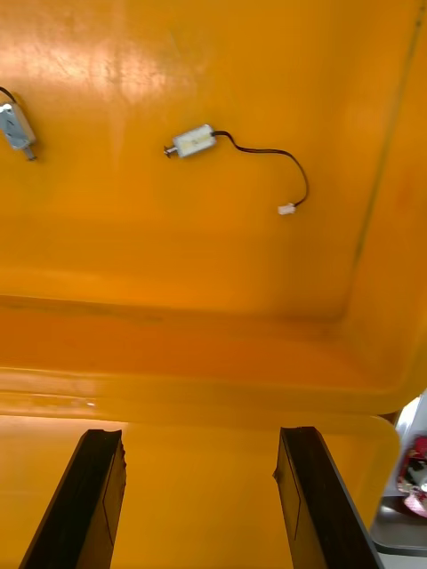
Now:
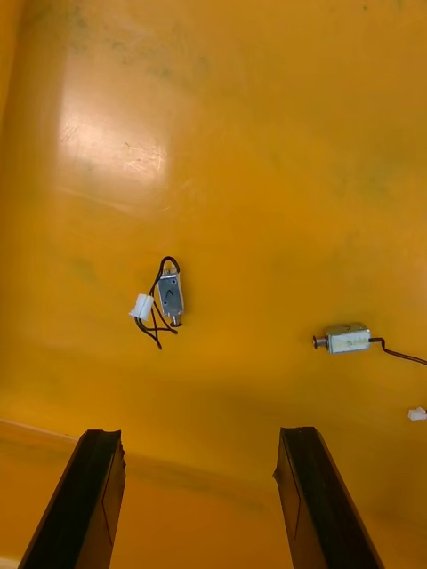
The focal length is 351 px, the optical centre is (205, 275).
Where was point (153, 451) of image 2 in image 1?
[57, 290]
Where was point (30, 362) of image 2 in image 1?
out of view
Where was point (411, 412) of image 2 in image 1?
[280, 208]
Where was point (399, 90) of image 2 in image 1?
out of view
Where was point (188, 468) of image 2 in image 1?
[92, 301]
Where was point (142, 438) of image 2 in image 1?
[44, 280]
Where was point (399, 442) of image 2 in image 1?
[278, 240]
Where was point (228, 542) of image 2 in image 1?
[118, 339]
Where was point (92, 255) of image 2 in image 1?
out of view
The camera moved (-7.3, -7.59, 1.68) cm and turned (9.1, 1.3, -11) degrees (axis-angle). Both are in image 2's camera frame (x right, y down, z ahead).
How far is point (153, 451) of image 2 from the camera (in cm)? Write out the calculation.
Same point in image 1: (57, 290)
Lens distortion: small
Corrected for the turn = (57, 290) rotated by (-9.1, -1.3, 11) degrees = (40, 317)
Disparity in y = 317 - 451 = -134 px
Pixels from centre = 317 - 275 = 42 px
Depth = (focal length * move down - pixels from centre * move ahead) / disparity = (351 * (-7.59) - 42 * 1.68) / (-134) = (-2664.09 - 70.56) / (-134) = -2734.65 / (-134) = 20.4 cm
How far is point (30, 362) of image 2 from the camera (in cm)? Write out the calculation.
Same point in image 1: out of view, so can't triangulate
Depth ≈ 19.0 cm
